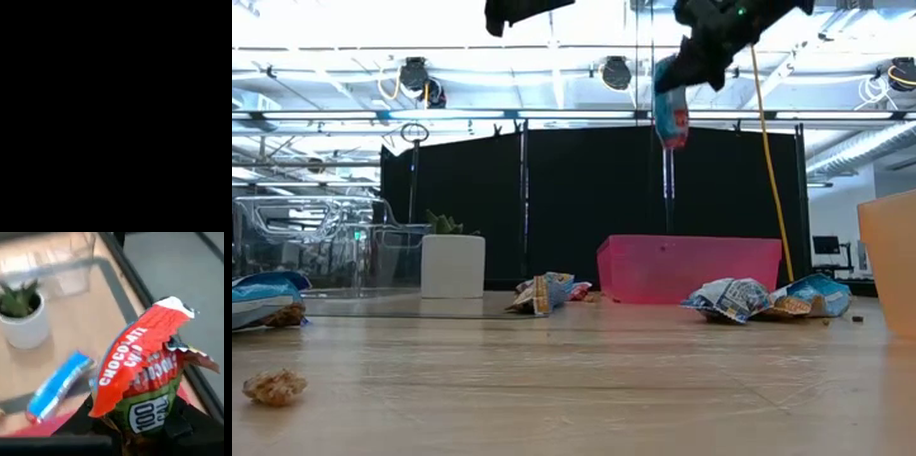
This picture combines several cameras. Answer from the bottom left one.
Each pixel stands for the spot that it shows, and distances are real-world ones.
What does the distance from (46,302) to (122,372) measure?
1.566 feet

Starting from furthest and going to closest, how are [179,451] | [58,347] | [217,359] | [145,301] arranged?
[217,359] > [145,301] > [58,347] > [179,451]

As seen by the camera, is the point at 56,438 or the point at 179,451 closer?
the point at 56,438

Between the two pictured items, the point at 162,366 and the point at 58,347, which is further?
the point at 58,347

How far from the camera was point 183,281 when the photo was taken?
176.8 cm

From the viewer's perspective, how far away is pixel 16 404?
1.299ft

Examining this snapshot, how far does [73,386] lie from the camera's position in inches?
16.45

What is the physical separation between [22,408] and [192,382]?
9.91 inches

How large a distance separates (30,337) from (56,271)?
0.431ft

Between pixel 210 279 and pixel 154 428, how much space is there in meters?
1.878

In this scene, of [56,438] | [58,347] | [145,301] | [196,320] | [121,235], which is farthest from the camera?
[196,320]

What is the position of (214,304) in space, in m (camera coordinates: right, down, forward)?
(0.607, -0.238, 1.669)

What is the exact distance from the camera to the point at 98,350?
455 mm

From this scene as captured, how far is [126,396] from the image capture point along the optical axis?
5.8 centimetres

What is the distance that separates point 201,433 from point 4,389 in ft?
1.296

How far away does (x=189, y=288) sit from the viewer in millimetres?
1729

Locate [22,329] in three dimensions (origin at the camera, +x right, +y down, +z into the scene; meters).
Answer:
(-0.132, -0.022, 0.403)

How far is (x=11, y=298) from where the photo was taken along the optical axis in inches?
15.77

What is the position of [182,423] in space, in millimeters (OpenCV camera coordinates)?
(16, 18, 65)

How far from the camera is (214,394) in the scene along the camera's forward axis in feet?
1.317

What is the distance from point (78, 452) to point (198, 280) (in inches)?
73.92

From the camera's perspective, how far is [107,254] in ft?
1.941

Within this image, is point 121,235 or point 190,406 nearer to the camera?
point 190,406
